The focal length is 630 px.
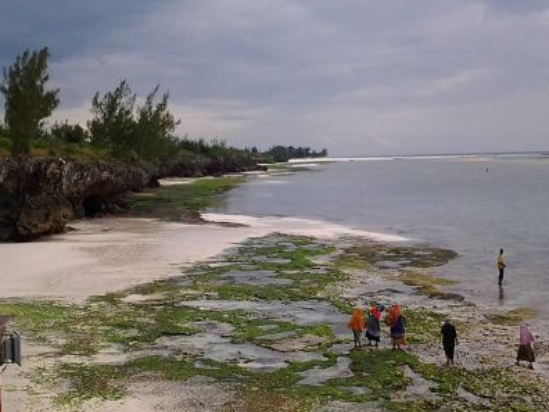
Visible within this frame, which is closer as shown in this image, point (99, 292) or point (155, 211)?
point (99, 292)

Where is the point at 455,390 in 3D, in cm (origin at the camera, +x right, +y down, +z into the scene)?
(422, 430, 1457)

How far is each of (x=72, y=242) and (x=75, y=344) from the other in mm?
21599

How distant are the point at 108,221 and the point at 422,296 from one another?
108 feet

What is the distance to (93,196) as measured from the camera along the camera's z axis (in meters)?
56.8

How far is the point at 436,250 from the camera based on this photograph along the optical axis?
37.4 m

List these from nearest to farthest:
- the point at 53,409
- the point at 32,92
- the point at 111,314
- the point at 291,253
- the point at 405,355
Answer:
the point at 53,409 → the point at 405,355 → the point at 111,314 → the point at 291,253 → the point at 32,92

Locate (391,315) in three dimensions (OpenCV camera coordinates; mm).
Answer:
(3357, 3139, 17980)

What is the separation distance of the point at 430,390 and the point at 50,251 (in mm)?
24784

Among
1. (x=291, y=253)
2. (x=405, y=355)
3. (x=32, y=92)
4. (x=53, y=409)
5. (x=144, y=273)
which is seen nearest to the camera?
(x=53, y=409)

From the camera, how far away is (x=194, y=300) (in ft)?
76.9

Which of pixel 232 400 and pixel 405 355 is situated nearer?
pixel 232 400

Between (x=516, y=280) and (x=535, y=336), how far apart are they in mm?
9276

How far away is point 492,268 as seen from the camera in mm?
31458

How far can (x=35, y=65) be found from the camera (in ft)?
192

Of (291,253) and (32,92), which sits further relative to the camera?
(32,92)

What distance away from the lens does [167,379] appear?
15.0 metres

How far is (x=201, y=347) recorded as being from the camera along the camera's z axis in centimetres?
1768

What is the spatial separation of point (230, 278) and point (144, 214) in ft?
101

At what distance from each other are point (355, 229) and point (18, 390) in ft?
117

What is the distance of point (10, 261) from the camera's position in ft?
100

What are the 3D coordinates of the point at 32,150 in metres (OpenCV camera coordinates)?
(-19.68, -4.50, 52.18)

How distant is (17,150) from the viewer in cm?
4908
